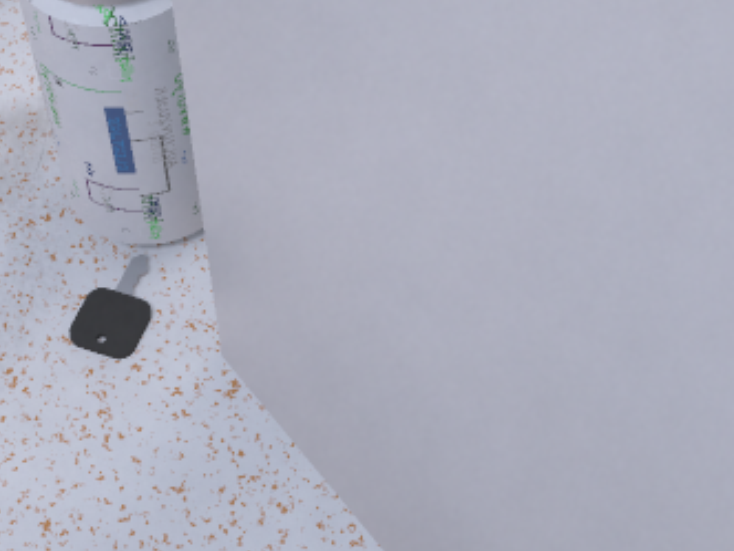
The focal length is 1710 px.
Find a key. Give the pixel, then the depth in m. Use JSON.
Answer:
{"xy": [113, 315], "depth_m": 0.653}

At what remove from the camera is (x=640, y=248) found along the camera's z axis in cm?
33.9

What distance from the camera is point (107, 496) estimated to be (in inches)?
24.12

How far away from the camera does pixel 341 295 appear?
19.61 inches

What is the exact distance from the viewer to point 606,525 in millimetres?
425

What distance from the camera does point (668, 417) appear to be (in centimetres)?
36.7

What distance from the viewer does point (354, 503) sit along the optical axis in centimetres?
60.0

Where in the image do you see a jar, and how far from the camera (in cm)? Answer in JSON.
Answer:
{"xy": [107, 43], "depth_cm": 57.2}
